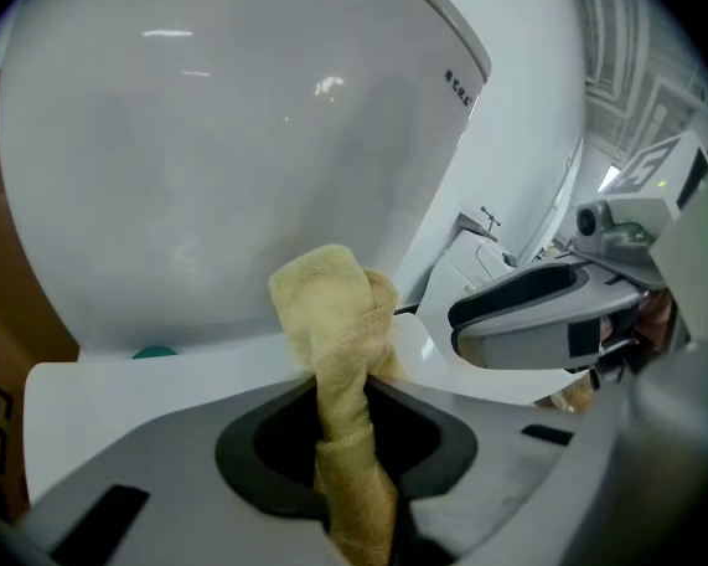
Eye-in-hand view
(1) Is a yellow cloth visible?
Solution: yep
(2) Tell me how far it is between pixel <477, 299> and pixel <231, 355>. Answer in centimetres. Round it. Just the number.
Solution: 18
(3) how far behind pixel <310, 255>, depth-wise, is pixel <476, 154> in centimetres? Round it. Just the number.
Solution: 39
